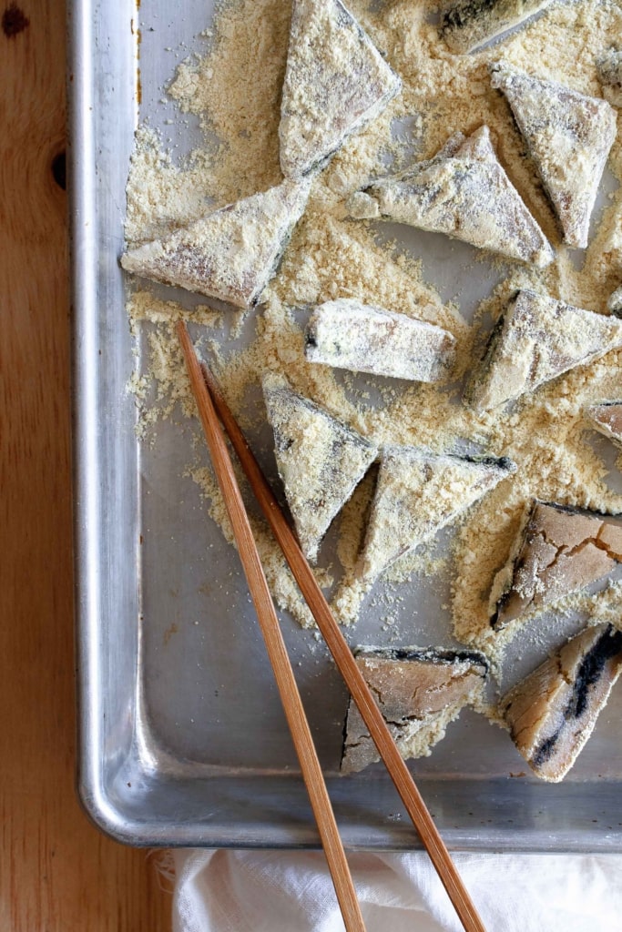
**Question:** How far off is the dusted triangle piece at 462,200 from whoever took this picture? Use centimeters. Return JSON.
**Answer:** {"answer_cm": 29.8}

